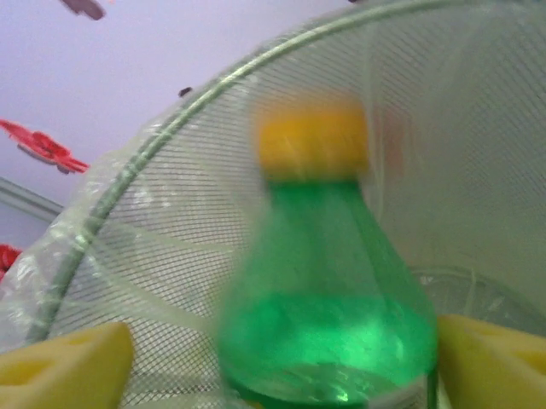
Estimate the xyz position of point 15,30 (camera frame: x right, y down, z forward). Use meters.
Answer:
(-0.211, -0.142, 0.268)

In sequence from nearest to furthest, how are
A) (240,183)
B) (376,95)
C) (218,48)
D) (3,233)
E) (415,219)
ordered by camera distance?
(376,95), (240,183), (415,219), (218,48), (3,233)

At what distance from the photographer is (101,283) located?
0.170 m

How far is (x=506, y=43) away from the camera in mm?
104

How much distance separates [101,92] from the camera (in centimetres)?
31.5

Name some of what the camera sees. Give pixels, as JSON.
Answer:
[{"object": "green bottle", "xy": [328, 289]}]

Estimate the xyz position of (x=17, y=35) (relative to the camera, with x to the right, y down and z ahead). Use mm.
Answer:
(-213, -140, 272)

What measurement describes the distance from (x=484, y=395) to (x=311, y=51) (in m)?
0.132

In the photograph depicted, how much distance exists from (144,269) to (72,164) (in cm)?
35.6

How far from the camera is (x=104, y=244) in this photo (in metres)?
0.170

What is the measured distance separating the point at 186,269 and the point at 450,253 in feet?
0.601

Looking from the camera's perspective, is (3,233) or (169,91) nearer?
(169,91)

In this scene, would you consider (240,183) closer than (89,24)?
Yes

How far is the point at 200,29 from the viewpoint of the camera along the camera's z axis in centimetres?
23.6

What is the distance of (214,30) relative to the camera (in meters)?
0.235

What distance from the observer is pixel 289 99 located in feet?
0.524

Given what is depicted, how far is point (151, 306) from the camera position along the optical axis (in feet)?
0.623
